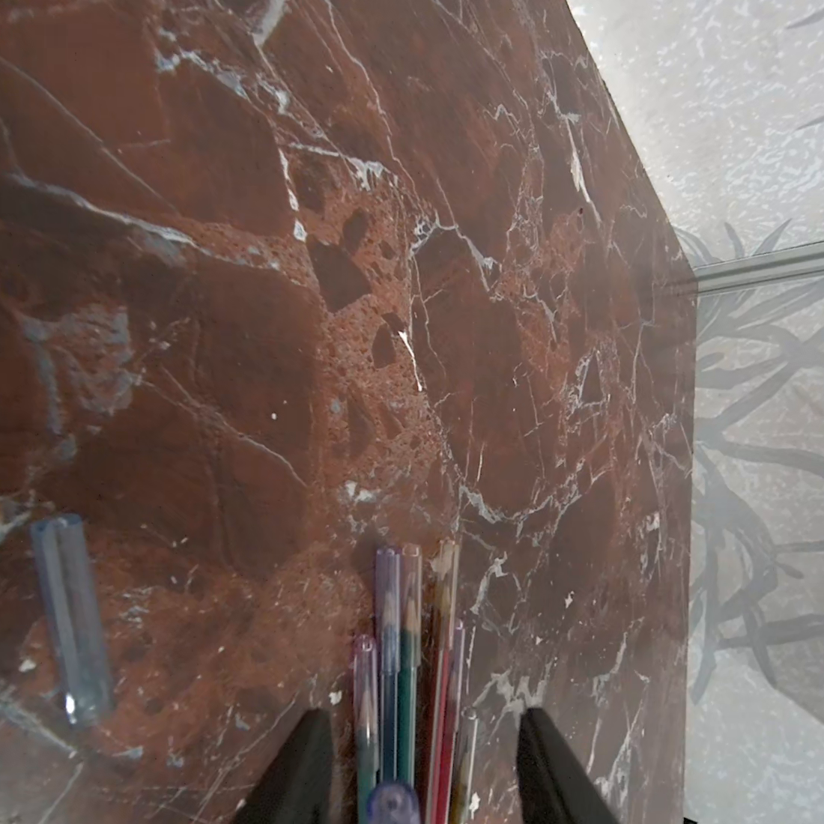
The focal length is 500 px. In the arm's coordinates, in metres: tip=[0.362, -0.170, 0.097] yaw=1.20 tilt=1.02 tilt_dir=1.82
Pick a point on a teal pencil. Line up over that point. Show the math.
Teal pencil: pixel (410, 550)
Where the gripper would land: (193, 643)
Error right in the picture ≈ 0.091 m
Error up in the picture ≈ 0.015 m
Picture right, in the arm's axes = (cos(yaw), sin(yaw)) = (cos(1.20), sin(1.20)) = (0.362, 0.932)
Picture up, in the arm's axes = (-sin(yaw), cos(yaw)) = (-0.932, 0.362)
Move = error right * picture right + error up * picture up = 0.091 * (0.362, 0.932) + 0.015 * (-0.932, 0.362) = (0.019, 0.090) m
Goal = tip + move = (0.362, -0.170) + (0.019, 0.090) = (0.381, -0.080) m
Distance to move = sqrt(0.019^2 + 0.090^2) = 0.092 m
Lined up already (within 0.02 m)? 0.092 >= 0.02, so no
